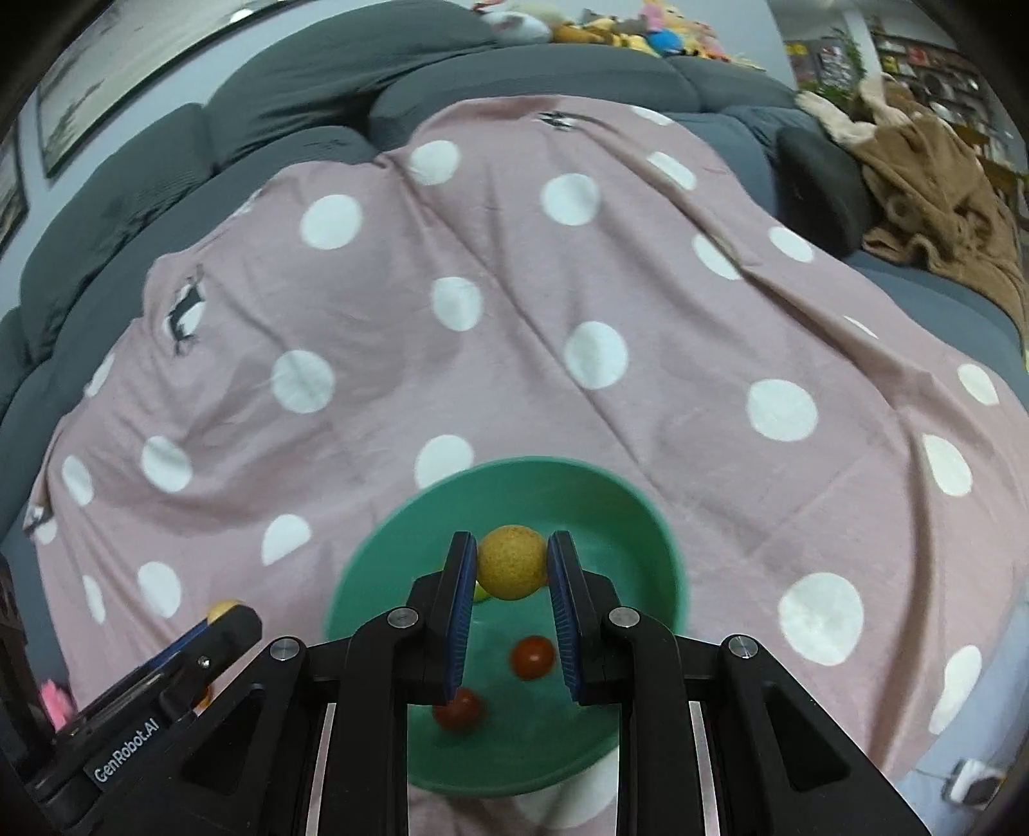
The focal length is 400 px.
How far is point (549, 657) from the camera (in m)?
0.207
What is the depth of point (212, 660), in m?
0.098
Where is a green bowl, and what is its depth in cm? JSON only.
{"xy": [534, 738], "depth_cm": 18.3}
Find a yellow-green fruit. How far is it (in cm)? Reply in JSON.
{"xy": [512, 552], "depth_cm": 11.9}
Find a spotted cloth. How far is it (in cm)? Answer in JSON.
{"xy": [570, 283], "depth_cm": 39.7}
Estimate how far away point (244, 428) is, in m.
0.355
